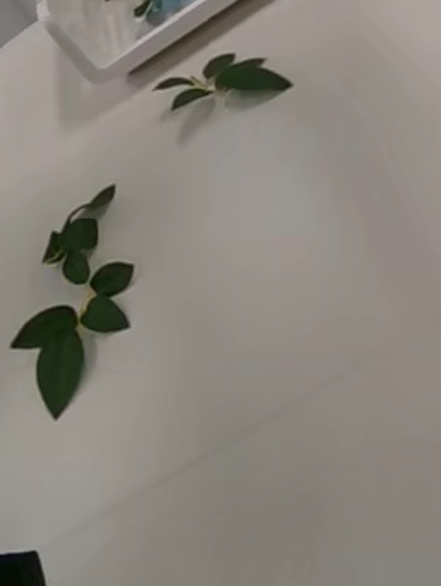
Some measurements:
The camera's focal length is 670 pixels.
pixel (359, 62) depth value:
59.7 centimeters
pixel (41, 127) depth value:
86.6 centimeters
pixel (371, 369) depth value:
42.6 centimeters
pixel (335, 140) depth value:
55.7 centimeters
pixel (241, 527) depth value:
42.1 centimeters
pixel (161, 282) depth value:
58.1 centimeters
